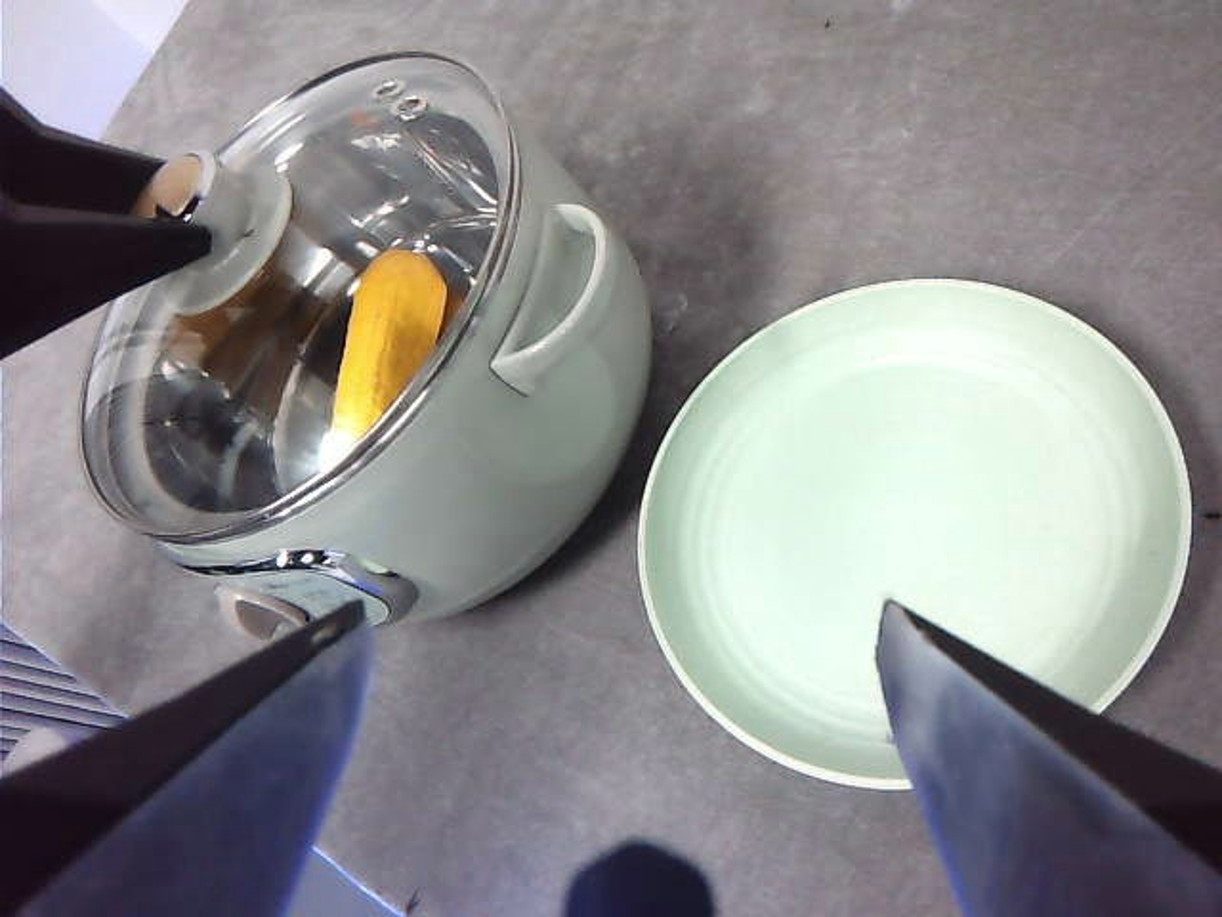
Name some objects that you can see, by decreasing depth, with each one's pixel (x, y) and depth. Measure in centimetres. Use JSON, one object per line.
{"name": "light green electric pot", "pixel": [210, 384], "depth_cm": 42.7}
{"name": "yellow corn cob", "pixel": [400, 300], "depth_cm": 42.1}
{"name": "light green plate", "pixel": [978, 459], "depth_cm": 33.7}

